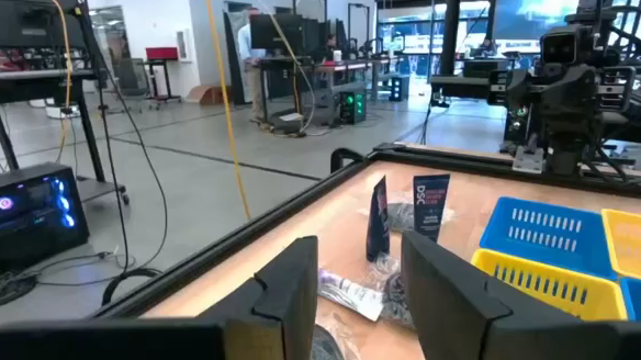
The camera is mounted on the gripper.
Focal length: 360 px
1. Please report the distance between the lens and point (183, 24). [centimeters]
about 560.6 cm
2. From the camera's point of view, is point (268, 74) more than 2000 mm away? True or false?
true
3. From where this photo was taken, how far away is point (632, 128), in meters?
about 0.846 m
